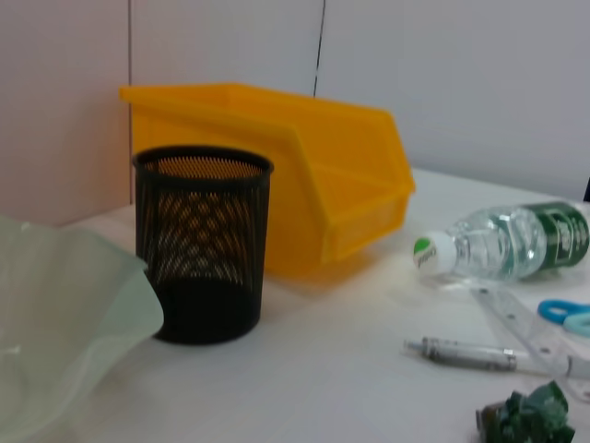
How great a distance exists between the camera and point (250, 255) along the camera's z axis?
325mm

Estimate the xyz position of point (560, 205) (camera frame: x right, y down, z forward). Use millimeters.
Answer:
(224, -15, 466)

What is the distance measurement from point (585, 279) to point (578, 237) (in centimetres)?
5.1

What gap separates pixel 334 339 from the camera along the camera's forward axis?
1.143 ft

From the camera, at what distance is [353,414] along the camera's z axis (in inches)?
11.15

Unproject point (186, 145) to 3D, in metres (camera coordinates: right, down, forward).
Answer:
(-0.066, -0.051, 0.363)

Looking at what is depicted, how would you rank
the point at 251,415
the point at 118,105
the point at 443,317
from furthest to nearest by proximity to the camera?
1. the point at 118,105
2. the point at 443,317
3. the point at 251,415

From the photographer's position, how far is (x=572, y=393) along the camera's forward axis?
1.030ft

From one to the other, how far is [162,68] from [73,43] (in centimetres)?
10.8

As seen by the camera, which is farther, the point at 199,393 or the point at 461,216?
the point at 461,216

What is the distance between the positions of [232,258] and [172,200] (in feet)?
0.16

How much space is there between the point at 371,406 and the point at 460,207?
0.40m

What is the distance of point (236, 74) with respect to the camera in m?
0.66

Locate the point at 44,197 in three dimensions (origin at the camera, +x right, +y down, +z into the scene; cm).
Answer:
(-19.8, -2.2, 45.9)

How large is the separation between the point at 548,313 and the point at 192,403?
0.26 metres

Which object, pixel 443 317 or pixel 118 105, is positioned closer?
pixel 443 317

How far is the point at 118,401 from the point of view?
0.28m

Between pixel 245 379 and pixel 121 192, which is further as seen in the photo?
pixel 121 192

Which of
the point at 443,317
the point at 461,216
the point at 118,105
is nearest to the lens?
the point at 443,317

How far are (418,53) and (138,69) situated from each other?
0.43 metres

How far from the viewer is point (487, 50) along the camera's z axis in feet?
2.48

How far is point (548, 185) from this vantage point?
771mm

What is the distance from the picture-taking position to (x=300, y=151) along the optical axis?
0.36 metres
